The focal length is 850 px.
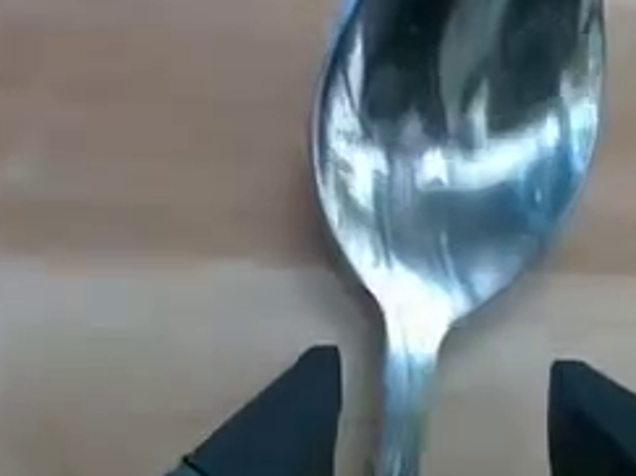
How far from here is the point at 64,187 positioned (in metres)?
0.114

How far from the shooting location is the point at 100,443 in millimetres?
109

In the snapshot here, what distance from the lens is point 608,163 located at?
0.129 metres

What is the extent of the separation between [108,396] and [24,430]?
1.1cm

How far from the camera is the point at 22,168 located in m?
0.113

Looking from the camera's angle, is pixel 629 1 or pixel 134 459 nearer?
pixel 134 459

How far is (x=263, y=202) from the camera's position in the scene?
118 mm

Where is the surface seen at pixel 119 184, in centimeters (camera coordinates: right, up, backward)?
(-2.6, 0.7, -11.6)

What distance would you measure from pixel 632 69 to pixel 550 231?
36 millimetres

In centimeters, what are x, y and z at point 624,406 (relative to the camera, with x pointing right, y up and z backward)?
(3.2, -1.8, -8.7)

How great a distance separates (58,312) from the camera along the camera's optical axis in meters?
0.111

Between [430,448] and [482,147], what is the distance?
4.2cm

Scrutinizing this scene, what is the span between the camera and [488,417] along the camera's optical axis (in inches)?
4.70

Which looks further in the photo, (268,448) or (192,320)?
(192,320)

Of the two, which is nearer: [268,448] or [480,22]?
[268,448]

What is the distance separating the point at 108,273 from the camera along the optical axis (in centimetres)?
11.3

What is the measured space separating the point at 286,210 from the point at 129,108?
2.5 centimetres
